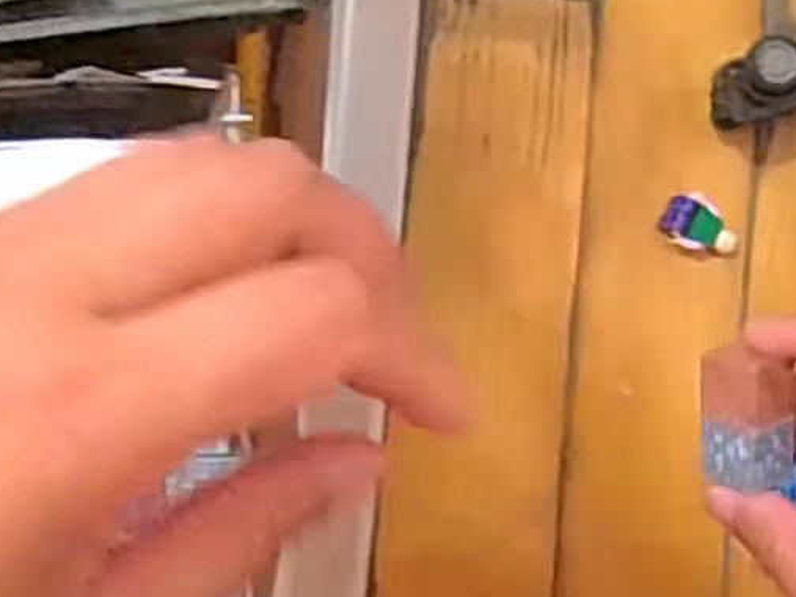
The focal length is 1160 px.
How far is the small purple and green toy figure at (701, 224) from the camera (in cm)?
48.4
